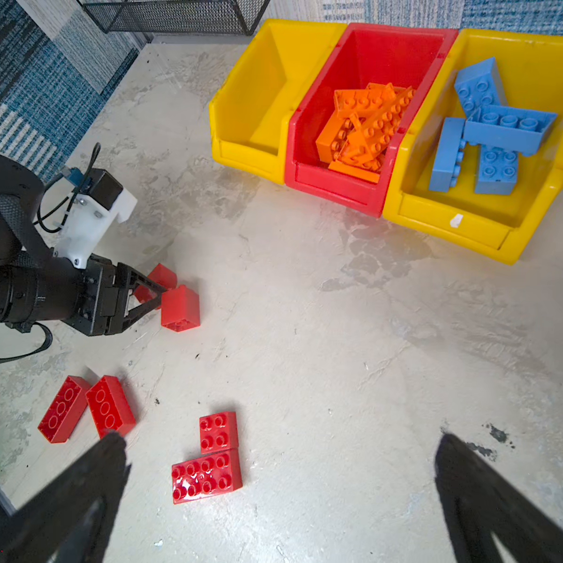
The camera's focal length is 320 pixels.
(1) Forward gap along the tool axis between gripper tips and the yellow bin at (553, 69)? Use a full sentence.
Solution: The forward offset of the yellow bin at (553, 69) from the gripper's fingertips along the gripper's pointing direction is 26.8cm.
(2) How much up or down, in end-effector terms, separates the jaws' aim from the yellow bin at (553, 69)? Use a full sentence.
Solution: Aligning the fingers with the yellow bin at (553, 69), as seen in the wrist camera, takes a vertical move of 11.6cm up.
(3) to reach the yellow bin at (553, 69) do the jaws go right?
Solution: Yes.
